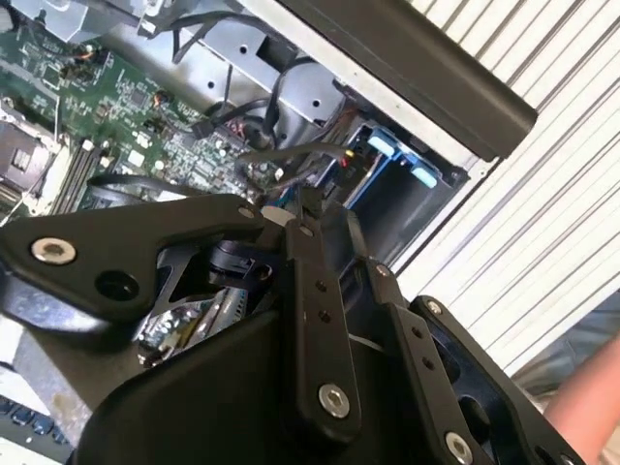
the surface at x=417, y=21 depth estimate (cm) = 18.9
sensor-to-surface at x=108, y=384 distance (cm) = 6.2
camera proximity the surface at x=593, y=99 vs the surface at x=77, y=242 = surface at x=77, y=242
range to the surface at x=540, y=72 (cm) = 34.4
